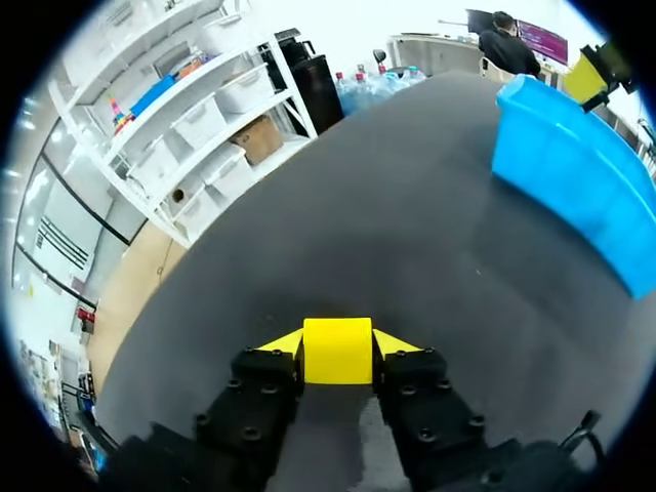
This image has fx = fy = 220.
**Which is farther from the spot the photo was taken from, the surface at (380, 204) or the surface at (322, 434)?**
surface at (380, 204)

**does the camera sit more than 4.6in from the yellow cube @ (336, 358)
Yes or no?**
No.

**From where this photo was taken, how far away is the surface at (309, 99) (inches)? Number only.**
48.0

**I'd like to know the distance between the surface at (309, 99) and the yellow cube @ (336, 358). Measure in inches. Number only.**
62.2

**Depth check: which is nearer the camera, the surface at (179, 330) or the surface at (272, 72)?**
surface at (179, 330)

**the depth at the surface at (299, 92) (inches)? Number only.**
44.9

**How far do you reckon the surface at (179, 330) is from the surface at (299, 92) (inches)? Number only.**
59.2

